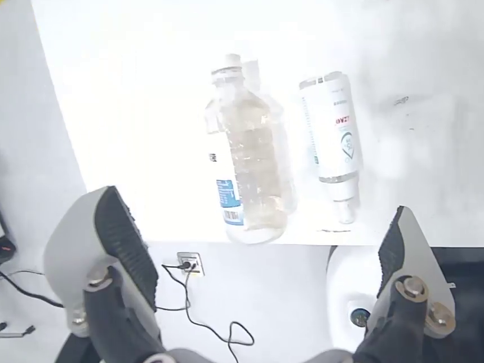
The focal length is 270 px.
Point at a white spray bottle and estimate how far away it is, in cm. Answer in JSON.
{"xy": [334, 132], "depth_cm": 23.5}
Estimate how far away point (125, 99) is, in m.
0.332
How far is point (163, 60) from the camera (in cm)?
30.0
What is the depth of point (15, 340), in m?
2.059
